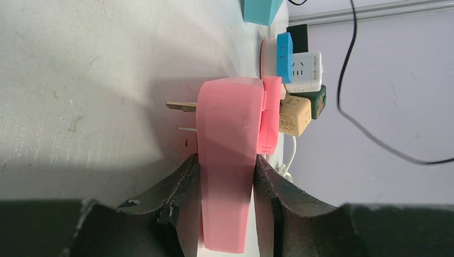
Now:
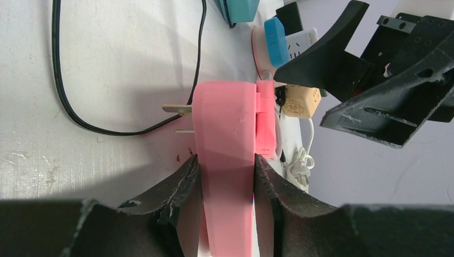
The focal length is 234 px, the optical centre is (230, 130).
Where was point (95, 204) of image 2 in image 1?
on the gripper
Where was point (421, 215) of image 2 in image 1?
on the gripper
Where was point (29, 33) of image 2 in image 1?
out of view
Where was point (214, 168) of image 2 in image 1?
moved
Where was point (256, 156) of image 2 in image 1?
on the gripper
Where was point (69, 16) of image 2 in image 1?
out of view
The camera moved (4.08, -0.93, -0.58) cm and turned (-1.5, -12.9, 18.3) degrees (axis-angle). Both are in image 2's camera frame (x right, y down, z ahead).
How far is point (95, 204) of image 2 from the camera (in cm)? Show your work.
Match in image 1: it moves with the camera, so can't triangulate
Depth by eye ≈ 3.7 cm
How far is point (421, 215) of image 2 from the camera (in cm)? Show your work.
Match in image 1: it moves with the camera, so can't triangulate
Depth by eye ≈ 3.2 cm
